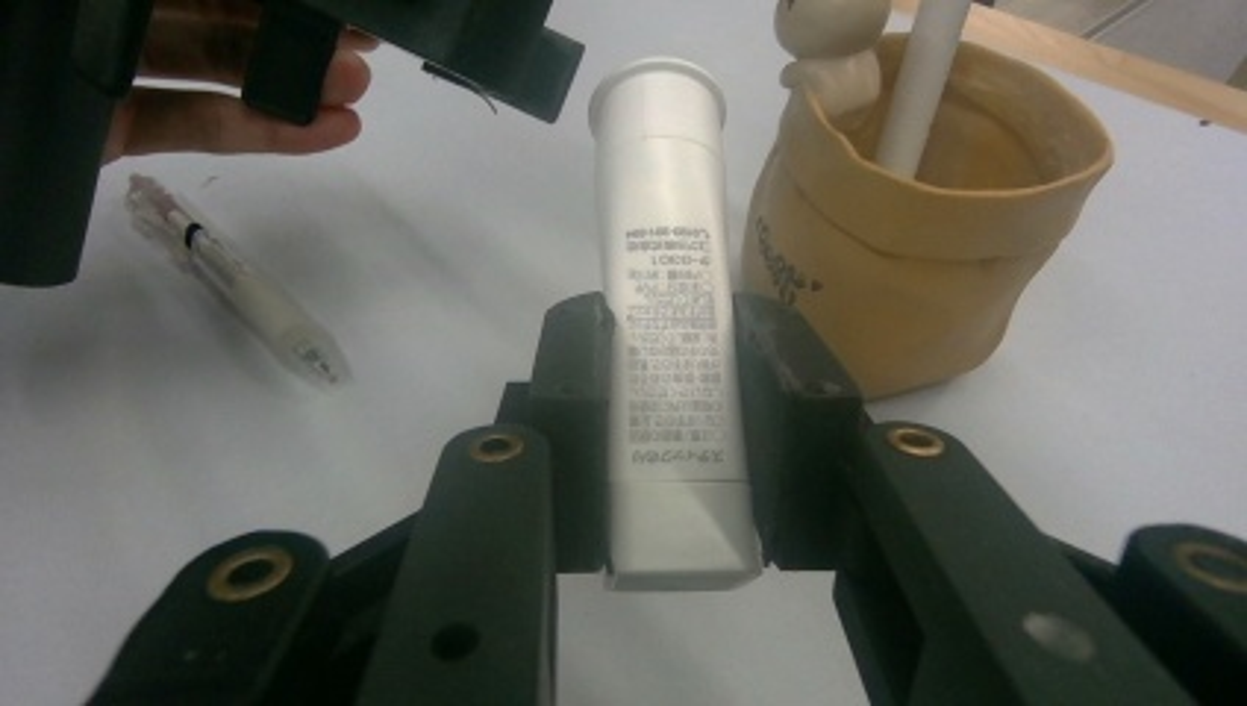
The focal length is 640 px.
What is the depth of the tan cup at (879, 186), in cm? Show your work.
Actual span ≈ 7.1 cm
Opposite edges: (781, 124), (1027, 280)
Apparent span = √((1027 - 781)² + (280 - 124)²) = 291 px
Distance = focal length × actual span / apparent span = 640 × 7.1 / 291 = 15.6 cm
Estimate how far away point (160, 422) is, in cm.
18.6
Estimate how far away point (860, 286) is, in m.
0.155
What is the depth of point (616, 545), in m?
0.079
